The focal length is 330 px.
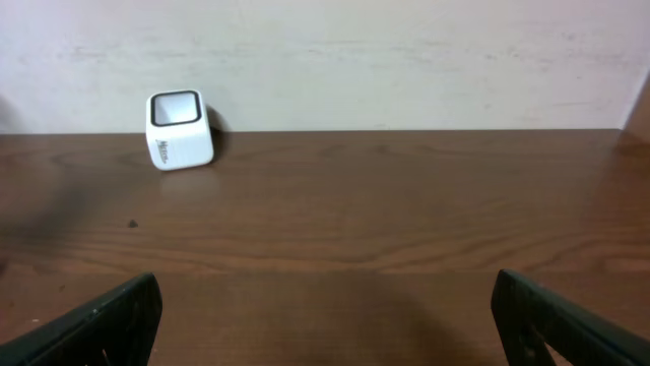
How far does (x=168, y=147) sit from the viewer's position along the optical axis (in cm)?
47.4

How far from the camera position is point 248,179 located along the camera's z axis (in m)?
0.469

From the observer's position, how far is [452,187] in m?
0.441

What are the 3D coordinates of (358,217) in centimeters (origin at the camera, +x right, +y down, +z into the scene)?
(4.3, 4.2, 39.2)

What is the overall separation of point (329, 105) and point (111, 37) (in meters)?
0.379

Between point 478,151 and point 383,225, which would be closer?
point 383,225

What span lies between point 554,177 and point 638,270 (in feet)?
0.577

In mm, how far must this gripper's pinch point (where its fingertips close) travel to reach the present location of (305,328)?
192

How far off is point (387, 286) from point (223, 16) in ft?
1.552

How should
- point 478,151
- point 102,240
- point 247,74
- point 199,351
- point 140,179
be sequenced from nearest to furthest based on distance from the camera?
1. point 199,351
2. point 102,240
3. point 140,179
4. point 478,151
5. point 247,74

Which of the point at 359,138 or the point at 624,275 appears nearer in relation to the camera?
the point at 624,275

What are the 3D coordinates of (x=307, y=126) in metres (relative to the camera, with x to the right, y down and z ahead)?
(-0.028, -0.102, 0.615)

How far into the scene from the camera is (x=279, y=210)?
1.329 ft

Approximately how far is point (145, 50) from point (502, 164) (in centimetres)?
60.2

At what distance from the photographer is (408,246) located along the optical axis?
1.134ft

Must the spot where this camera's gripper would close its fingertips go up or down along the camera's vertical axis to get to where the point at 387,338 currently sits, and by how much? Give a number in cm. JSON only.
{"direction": "down", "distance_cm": 8.8}

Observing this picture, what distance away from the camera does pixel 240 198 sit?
428 millimetres

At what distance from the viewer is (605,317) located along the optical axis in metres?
0.270

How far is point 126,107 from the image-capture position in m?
0.598

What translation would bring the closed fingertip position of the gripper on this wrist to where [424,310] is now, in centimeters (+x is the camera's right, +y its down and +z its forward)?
(8.7, 7.5, 18.5)

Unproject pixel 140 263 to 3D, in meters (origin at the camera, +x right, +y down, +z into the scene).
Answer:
(-0.183, 0.083, 0.331)

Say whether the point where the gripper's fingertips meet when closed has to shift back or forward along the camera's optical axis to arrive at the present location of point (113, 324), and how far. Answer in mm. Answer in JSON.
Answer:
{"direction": "back", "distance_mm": 22}

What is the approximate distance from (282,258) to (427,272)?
142mm

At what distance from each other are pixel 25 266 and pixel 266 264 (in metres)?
0.244

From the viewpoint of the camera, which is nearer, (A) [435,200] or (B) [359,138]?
(A) [435,200]

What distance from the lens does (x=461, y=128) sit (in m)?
0.612

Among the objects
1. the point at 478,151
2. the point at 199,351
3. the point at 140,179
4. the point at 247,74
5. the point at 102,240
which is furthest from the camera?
the point at 247,74
